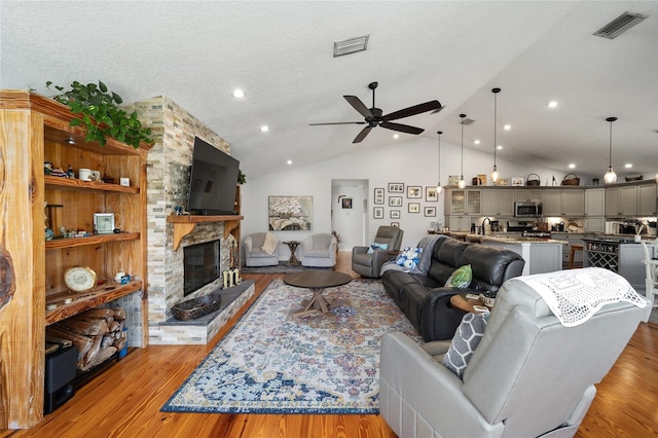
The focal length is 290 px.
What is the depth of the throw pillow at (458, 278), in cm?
292.0
